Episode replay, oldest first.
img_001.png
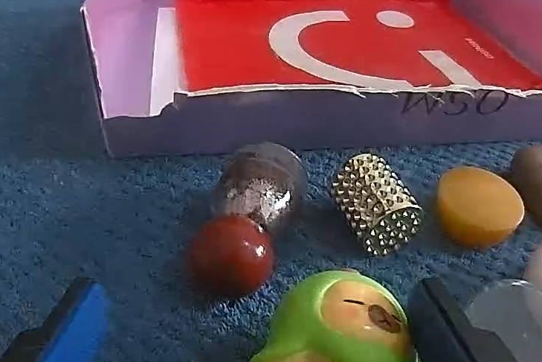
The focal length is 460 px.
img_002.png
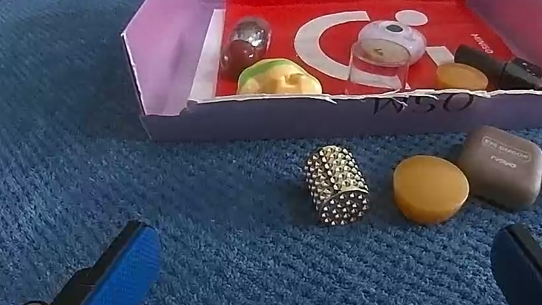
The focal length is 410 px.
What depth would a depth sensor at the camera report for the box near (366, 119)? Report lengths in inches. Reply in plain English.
From the viewpoint of this photo, the box near (366, 119) is 8.7 inches away.
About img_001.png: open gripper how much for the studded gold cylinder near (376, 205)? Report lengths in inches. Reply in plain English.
Edge to edge, the studded gold cylinder near (376, 205) spans 1.0 inches.
